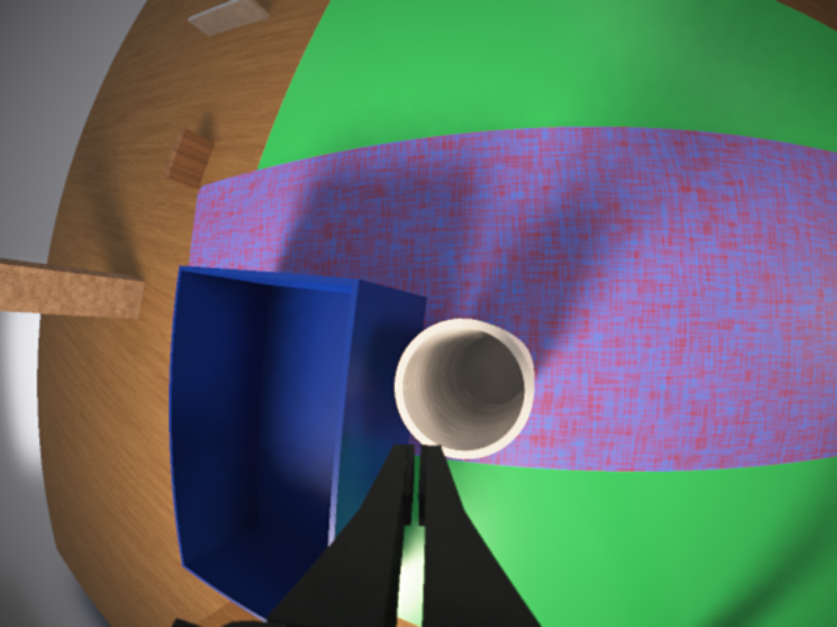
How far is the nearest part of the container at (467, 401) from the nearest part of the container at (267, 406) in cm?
2.2
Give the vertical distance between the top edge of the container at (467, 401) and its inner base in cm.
9.5
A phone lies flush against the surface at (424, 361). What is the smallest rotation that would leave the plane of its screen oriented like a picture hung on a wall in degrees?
2
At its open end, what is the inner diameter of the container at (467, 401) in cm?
5.7
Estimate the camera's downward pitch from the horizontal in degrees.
70
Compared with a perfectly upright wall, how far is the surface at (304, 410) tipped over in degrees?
90
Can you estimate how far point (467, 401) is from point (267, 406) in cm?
18.4
